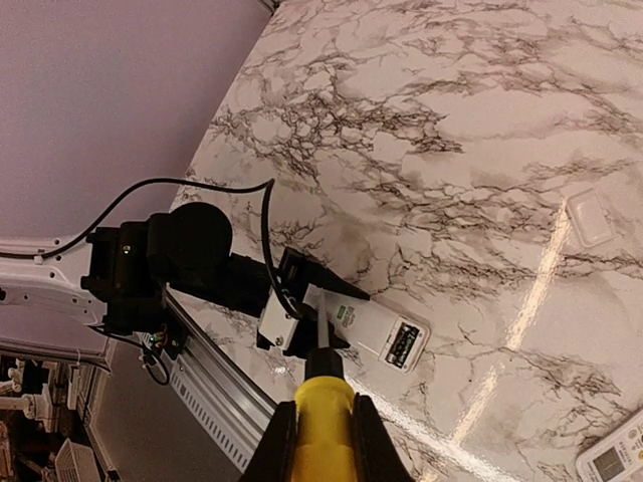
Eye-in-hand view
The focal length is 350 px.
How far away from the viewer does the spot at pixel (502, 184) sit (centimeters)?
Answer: Roughly 33cm.
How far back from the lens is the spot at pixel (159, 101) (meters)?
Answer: Looks like 0.68m.
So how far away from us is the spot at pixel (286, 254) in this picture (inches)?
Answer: 14in from the camera.
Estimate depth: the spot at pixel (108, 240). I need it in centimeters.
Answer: 30cm.
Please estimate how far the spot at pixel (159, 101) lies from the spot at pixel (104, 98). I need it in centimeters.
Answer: About 13cm.
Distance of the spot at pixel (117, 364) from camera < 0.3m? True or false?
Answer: False.
